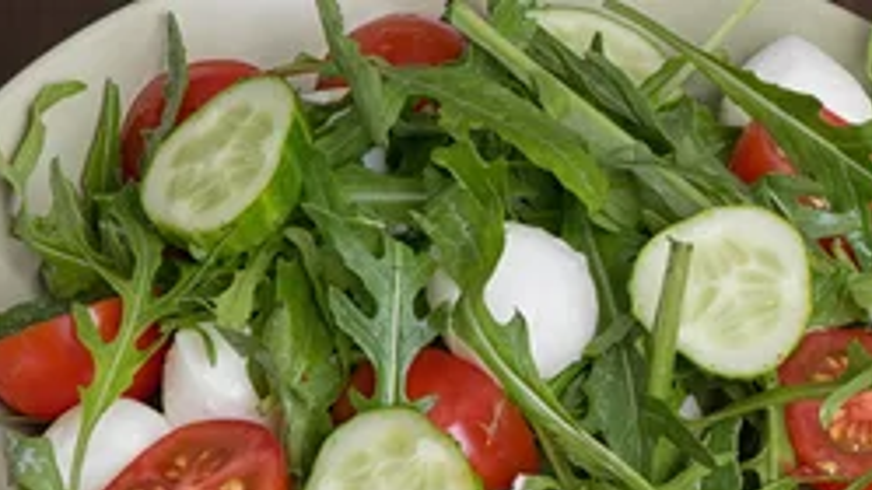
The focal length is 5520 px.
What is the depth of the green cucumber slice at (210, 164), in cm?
82.3
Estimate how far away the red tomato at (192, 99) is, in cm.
86.6
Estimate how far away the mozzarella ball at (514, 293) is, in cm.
82.6
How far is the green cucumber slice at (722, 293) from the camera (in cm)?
82.7
